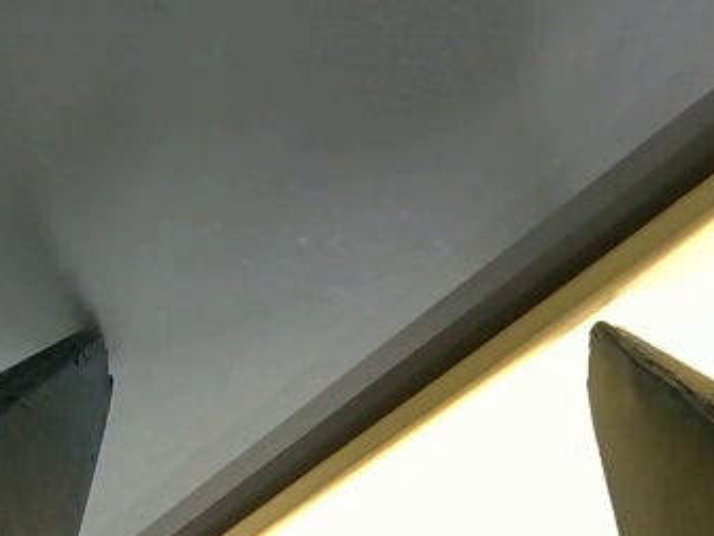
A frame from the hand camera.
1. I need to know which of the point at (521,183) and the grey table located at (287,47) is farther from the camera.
The point at (521,183)
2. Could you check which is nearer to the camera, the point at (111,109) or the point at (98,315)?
The point at (111,109)
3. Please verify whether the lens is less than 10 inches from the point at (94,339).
Yes
